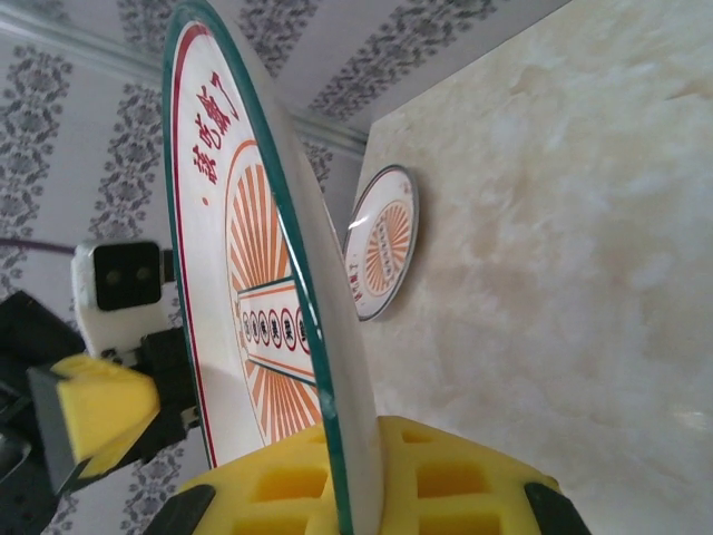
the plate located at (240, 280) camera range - 17.7cm
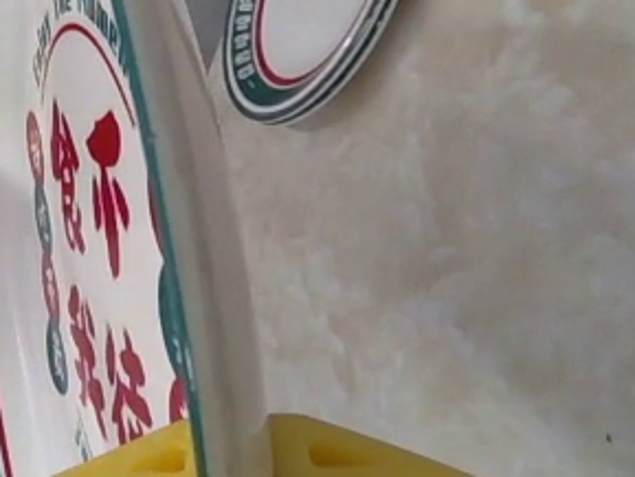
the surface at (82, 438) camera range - 17.5cm
